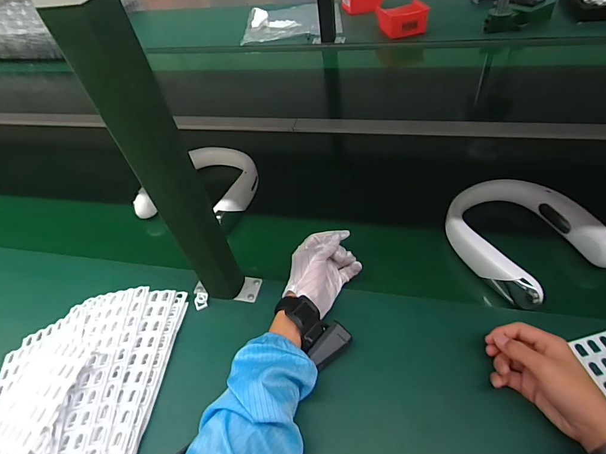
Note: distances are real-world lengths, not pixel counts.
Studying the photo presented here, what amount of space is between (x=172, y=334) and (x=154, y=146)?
0.926 ft

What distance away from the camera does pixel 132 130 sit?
33.4cm

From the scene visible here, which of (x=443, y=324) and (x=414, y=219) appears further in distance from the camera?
(x=414, y=219)

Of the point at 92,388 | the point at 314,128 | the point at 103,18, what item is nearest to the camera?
the point at 103,18

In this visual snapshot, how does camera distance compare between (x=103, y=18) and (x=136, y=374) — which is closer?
(x=103, y=18)

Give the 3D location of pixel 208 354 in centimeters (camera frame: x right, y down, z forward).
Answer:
(-12.9, 17.4, 50.3)

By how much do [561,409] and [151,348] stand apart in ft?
1.581

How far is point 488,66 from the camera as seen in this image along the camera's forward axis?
1165mm

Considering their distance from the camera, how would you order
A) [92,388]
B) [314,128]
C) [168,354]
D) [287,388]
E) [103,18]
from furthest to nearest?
[314,128] → [168,354] → [92,388] → [287,388] → [103,18]

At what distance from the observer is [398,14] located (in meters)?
1.055

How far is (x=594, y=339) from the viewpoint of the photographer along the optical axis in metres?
0.441

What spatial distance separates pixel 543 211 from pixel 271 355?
1.576 ft

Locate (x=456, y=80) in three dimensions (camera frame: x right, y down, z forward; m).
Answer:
(0.528, -0.504, 1.225)

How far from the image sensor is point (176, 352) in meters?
0.506

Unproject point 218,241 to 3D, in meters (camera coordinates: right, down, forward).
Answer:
(-0.112, 0.020, 0.486)

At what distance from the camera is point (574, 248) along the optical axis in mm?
542

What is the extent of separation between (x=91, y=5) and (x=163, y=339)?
0.396 meters

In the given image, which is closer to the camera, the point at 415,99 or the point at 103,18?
the point at 103,18

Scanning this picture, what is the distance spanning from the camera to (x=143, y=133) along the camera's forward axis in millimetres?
337

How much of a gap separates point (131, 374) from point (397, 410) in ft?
1.094

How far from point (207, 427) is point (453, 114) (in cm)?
130.2

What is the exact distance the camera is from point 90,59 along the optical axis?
0.286 metres

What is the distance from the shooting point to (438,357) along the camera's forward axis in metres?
0.452
